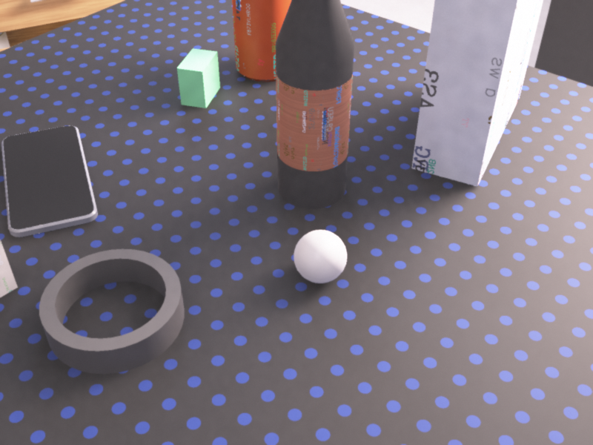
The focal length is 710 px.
What is the distance between the camera and the phone located at column 47, row 182?
~24.3 in

Which is the more faraway one, the block located at column 199, row 78 or pixel column 197, row 429?
the block located at column 199, row 78

For this image, determine the depth of the ball located at column 320, row 256.
~20.1 in

What distance is pixel column 181, row 97 from the camera at?
~28.5 in

